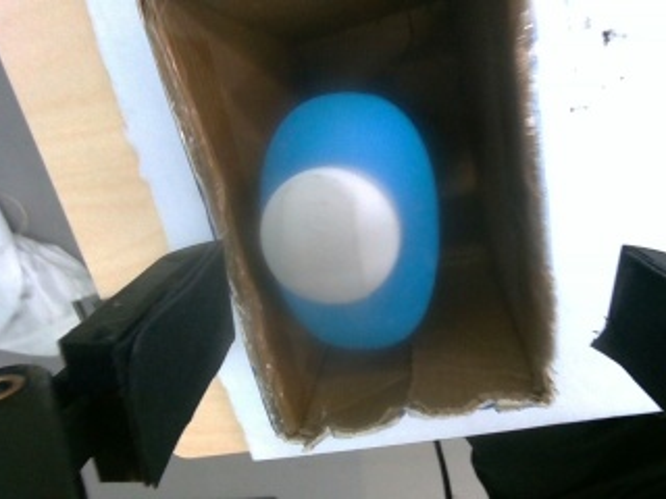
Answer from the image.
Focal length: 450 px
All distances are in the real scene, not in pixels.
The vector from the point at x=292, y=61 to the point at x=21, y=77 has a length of 21 centimeters.
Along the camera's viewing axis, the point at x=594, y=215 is 27 centimeters out.
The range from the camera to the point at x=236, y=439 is 38 centimeters.
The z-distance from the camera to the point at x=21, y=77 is 34 centimeters.
